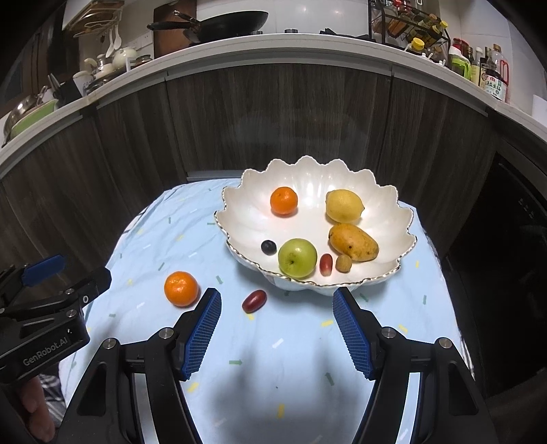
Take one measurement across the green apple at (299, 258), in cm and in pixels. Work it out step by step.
Actual size ~ 4.7 cm
Endpoints: (278, 258), (317, 258)
Size in the image = 317 - 278 = 39 px
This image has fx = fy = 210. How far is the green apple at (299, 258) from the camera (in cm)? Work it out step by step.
Distance from the camera = focal length * actual size / size in the image = 210 * 4.7 / 39 = 25.3 cm
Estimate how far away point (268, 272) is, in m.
0.201
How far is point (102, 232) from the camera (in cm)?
63.7
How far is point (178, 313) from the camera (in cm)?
23.5
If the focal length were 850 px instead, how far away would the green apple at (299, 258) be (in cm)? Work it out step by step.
Distance from the camera = focal length * actual size / size in the image = 850 * 4.7 / 39 = 102.4 cm
